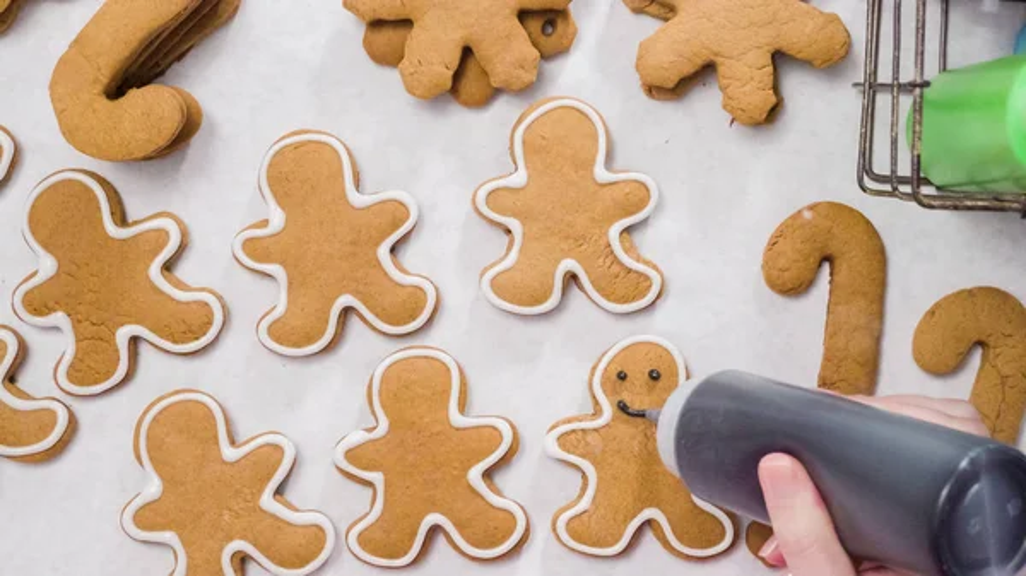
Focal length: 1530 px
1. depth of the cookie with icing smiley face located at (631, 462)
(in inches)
23
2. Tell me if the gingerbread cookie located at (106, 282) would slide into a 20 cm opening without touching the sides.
Yes.
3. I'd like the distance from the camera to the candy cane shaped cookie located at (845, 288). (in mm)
580
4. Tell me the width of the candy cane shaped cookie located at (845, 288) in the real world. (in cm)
4
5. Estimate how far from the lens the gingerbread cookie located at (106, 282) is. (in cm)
60
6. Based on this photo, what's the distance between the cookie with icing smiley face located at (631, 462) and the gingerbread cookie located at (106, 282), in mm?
216
